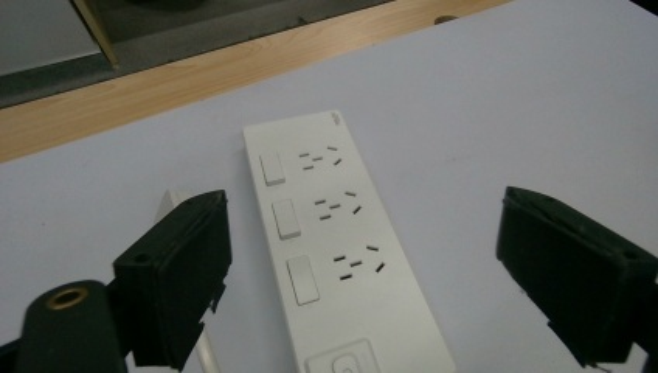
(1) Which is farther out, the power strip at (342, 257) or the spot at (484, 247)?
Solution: spot at (484, 247)
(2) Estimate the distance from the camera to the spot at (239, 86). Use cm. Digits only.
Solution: 36.7
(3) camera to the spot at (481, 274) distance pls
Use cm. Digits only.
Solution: 24.4
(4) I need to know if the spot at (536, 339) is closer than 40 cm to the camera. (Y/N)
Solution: Y.
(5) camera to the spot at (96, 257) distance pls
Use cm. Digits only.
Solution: 23.5
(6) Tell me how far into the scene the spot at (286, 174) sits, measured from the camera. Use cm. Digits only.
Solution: 25.3
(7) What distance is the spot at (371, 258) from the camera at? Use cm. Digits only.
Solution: 22.1
